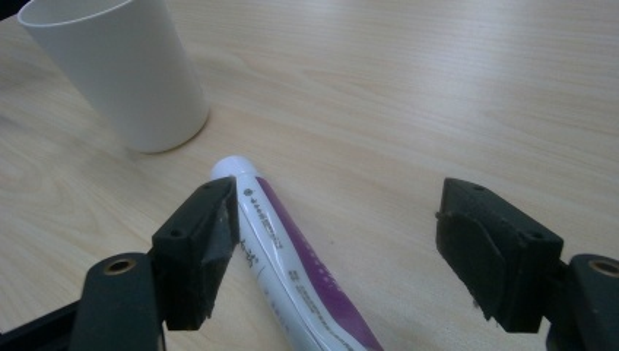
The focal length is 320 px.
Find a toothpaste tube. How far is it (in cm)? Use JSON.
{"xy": [292, 256], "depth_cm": 13.6}
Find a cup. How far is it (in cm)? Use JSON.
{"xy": [120, 69], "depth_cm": 17.9}
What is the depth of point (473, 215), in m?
0.08
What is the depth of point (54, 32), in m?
0.16
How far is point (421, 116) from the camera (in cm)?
22.3
